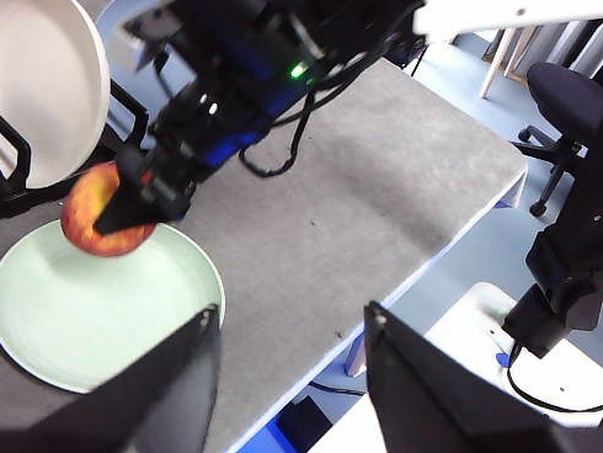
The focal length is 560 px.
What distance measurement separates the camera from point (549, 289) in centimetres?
58.5

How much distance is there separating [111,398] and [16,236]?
0.51 m

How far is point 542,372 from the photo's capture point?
62.9cm

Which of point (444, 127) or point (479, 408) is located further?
point (444, 127)

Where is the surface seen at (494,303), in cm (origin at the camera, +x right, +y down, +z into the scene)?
(23.3, 9.3, 68.6)

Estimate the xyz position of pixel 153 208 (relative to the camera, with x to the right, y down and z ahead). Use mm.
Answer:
(-117, -14, 439)

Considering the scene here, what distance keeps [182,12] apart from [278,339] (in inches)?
12.90

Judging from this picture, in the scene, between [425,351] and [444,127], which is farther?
[444,127]

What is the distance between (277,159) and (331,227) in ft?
0.43

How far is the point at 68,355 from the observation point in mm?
470

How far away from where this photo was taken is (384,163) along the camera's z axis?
0.83 metres

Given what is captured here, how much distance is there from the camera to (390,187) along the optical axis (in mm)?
792

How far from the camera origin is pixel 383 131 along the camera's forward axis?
0.90m

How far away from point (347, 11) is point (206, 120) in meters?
0.12

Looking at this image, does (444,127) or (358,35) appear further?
(444,127)

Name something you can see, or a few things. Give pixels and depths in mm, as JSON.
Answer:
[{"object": "cream-white plate", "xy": [36, 79], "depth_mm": 569}]

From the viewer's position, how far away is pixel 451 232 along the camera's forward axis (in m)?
0.77

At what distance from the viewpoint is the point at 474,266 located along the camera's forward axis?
6.828 feet
